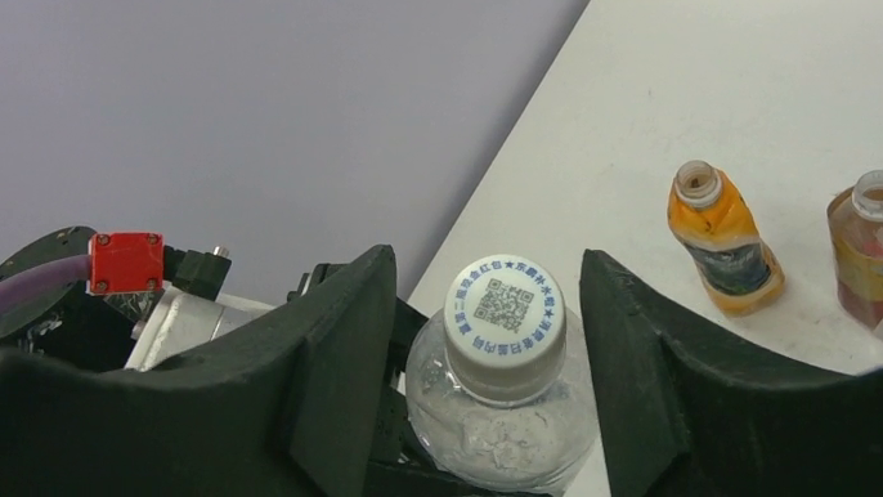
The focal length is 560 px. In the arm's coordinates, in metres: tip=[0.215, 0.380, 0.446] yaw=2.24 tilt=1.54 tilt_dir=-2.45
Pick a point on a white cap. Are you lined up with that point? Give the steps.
White cap: pixel (503, 300)
Spot straight below the gripper: (784, 492)
Gap right in the image ≈ 0.009 m (measured in the arm's xy plane; from this camera angle, the point appears left of the landing spot)
Gap up in the image ≈ -0.017 m (measured in the arm's xy plane; from this camera angle, the point appears above the landing spot)
Image right, in the arm's axes = (cos(yaw), sin(yaw)) = (cos(2.24), sin(2.24)) = (-0.620, 0.784)
Image up, in the arm's axes = (-sin(yaw), cos(yaw)) = (-0.784, -0.620)
Move = gap right × image right + gap up × image up = 0.009 × (-0.620, 0.784) + (-0.017) × (-0.784, -0.620) = (0.008, 0.018) m
Goal = tip + move = (0.215, 0.380) + (0.008, 0.018) = (0.223, 0.398) m
Length of the move = √(0.008² + 0.018²) = 0.01970 m
Lined up (within 0.02 m)? 0.01970 < 0.02, so yes
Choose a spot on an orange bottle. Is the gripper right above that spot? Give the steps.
Orange bottle: pixel (712, 225)
Spot straight below the gripper: (784, 492)
Gap right in the image ≈ 0.024 m (measured in the arm's xy plane; from this camera angle, the point appears left of the landing spot)
Gap up in the image ≈ 0.145 m
Image right, in the arm's axes = (cos(yaw), sin(yaw)) = (cos(2.24), sin(2.24)) = (-0.620, 0.784)
Image up, in the arm's axes = (-sin(yaw), cos(yaw)) = (-0.784, -0.620)
Move = gap right × image right + gap up × image up = 0.024 × (-0.620, 0.784) + 0.145 × (-0.784, -0.620) = (-0.129, -0.071) m
Goal = tip + move = (0.215, 0.380) + (-0.129, -0.071) = (0.086, 0.309) m
Length of the move = √((-0.129)² + (-0.071)²) = 0.147 m
Lined up (within 0.02 m)? 0.147 ≥ 0.02, so no
